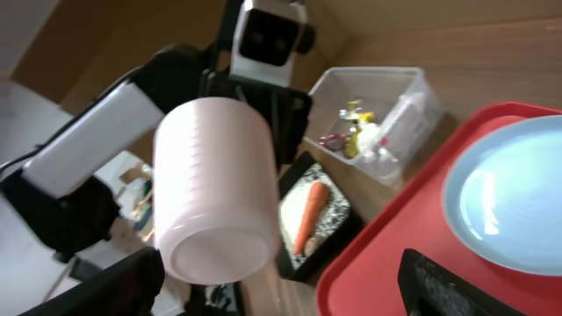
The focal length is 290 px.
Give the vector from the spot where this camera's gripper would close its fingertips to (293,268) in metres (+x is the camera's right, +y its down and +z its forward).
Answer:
(0.029, 0.170, 0.430)

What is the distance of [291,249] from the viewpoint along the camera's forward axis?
0.57 m

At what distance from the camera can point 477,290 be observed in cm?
6.6

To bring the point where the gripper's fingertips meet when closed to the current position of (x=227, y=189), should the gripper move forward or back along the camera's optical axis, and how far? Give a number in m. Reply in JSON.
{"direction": "forward", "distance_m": 0.028}

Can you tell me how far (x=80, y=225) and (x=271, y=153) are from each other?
32.5 cm

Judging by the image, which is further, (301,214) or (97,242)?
(301,214)

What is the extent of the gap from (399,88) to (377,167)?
16.9 cm

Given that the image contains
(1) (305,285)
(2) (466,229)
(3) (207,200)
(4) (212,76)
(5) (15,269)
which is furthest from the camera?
(5) (15,269)

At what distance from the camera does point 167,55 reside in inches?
11.10

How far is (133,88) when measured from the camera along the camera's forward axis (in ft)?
0.97

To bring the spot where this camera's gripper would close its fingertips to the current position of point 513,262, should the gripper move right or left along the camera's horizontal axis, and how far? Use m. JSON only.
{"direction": "right", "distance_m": 0.242}

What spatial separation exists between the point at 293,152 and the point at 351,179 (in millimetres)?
324

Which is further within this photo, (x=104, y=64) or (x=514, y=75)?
(x=104, y=64)

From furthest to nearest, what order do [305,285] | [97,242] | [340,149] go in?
[340,149]
[305,285]
[97,242]

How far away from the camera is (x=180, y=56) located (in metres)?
0.28

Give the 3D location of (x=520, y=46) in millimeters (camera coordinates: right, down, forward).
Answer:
(371, -169, 433)

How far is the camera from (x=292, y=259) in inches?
21.71

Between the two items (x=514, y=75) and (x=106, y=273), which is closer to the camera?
(x=106, y=273)

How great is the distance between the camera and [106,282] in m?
0.07

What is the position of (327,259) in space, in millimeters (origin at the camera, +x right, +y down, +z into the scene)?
(85, 178, 494)

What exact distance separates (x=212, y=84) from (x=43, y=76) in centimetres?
90.2

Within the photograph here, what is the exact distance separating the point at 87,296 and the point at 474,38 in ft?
2.15

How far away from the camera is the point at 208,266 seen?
0.13 metres

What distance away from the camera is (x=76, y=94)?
0.87m

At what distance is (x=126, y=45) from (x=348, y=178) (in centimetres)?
75.4

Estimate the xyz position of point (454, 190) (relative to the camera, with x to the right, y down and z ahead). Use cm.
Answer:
(23.3, 4.4, 37.5)

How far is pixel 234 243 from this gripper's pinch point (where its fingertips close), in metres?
0.03
